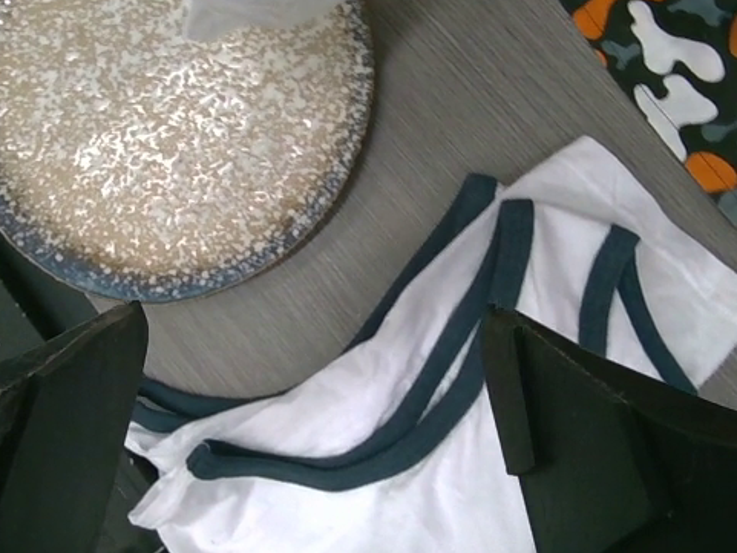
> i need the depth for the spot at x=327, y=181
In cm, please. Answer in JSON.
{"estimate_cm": 34.9}
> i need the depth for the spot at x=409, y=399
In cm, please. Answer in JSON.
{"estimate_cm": 34.7}
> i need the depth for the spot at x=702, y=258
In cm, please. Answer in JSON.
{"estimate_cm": 34.3}
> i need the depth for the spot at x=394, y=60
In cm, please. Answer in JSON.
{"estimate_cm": 35.9}
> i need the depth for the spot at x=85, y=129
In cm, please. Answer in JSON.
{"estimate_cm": 36.9}
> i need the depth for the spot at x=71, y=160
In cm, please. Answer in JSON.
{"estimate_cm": 37.1}
